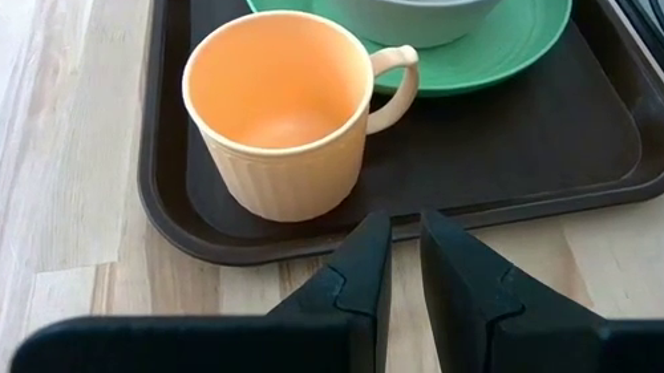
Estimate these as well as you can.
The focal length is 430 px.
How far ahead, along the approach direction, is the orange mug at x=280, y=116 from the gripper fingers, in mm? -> Approximately 155mm.
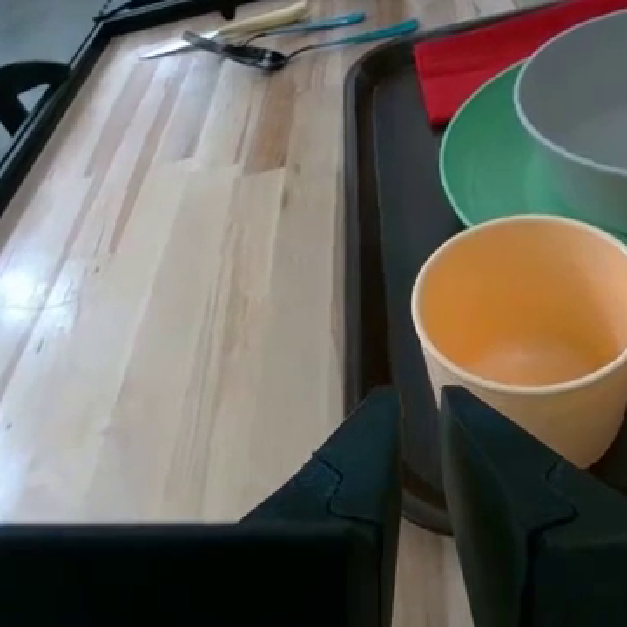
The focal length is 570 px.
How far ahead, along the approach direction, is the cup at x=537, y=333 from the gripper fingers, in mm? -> Approximately 150mm.
